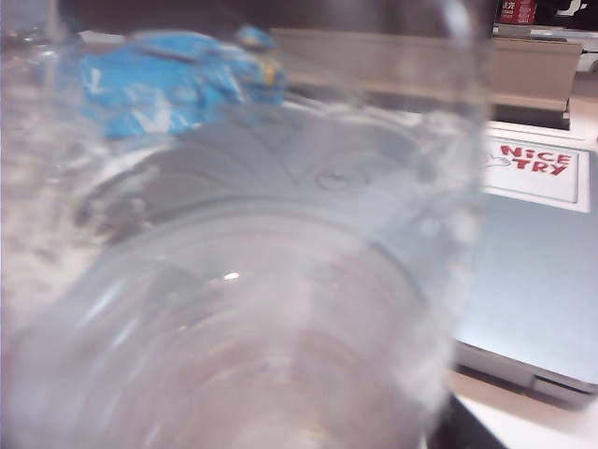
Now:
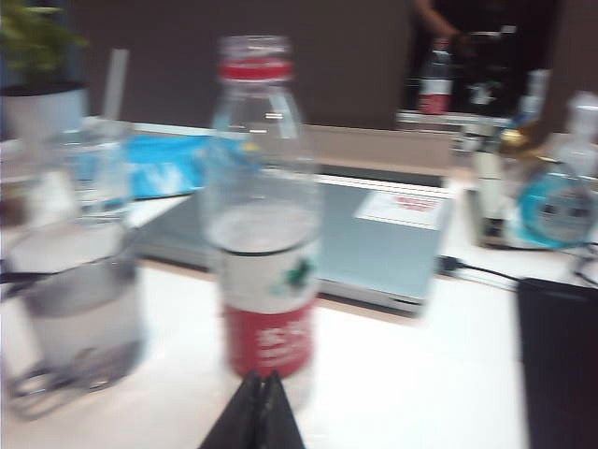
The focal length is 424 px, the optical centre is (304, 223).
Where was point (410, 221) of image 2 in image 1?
[535, 193]
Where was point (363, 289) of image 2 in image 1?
[473, 349]
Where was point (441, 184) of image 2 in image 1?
[559, 124]
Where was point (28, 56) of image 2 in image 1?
out of view
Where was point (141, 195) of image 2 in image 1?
[117, 137]
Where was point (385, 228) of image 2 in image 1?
[493, 207]
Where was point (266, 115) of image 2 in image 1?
out of view
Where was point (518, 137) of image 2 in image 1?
out of view
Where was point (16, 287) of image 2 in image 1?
out of view
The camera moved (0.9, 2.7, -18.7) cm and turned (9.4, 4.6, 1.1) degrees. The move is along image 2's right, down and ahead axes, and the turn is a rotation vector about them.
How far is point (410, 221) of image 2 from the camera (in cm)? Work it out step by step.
Same point in image 1: (535, 193)
Lens distortion: small
With the camera's turn undone = (535, 193) rotated by (-9.4, -4.6, -1.1) degrees = (493, 259)
Shift in x = 493 - 410 = 83 px
Pixels from centre = 493 - 304 = 189 px
Depth = (focal length * move right - pixels from centre * move ahead) / shift = (424 * 0.9 - 189 * (-18.7)) / 83 = (381.6 - (-3534.3)) / 83 = 3915.9 / 83 = 47.2 cm
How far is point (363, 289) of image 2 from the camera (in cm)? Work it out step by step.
Same point in image 1: (473, 349)
Lens distortion: small
With the camera's turn undone = (473, 349) rotated by (-9.4, -4.6, -1.1) degrees = (447, 421)
Shift in y = 421 - 289 = 132 px
Pixels from centre = 421 - 223 = 198 px
Depth = (focal length * move down - pixels from centre * move ahead) / shift = (424 * 2.7 - 198 * (-18.7)) / 132 = (1144.8 - (-3702.6)) / 132 = 4847.4 / 132 = 36.7 cm
